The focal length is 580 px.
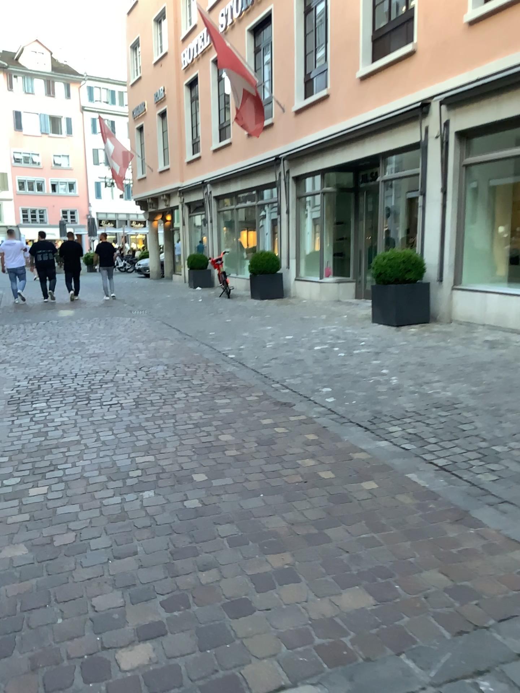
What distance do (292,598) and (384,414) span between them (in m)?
2.39

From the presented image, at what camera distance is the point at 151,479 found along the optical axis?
3.08 m

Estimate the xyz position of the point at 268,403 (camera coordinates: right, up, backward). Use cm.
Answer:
(7, -51, -457)

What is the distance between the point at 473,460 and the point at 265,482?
4.02ft

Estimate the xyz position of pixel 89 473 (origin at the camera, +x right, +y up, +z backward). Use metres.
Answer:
(-0.93, -0.74, -3.18)

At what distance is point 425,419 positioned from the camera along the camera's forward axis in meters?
4.05

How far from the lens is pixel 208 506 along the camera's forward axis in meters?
2.74

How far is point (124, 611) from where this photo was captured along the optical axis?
6.36ft

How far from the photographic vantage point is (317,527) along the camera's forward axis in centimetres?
251

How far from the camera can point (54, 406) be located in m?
4.61

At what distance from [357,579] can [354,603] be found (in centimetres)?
15

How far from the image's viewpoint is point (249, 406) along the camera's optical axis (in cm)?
450

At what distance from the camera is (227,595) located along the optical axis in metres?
2.01

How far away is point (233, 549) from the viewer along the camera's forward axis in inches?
91.8

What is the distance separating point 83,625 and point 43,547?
63 cm

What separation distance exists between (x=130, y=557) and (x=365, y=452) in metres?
1.67

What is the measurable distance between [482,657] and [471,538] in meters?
0.75

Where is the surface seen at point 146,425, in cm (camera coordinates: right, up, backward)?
(-79, -60, -403)
